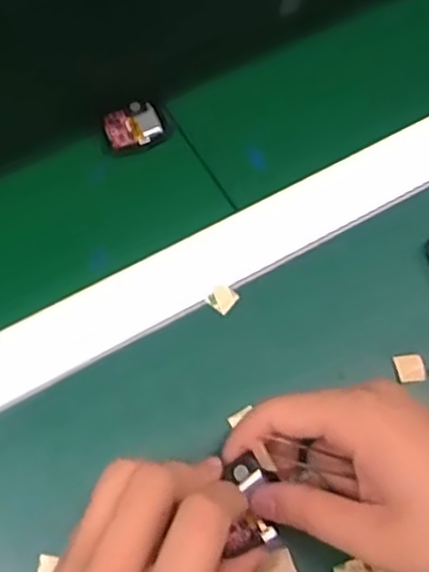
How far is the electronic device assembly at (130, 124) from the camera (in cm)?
44.4
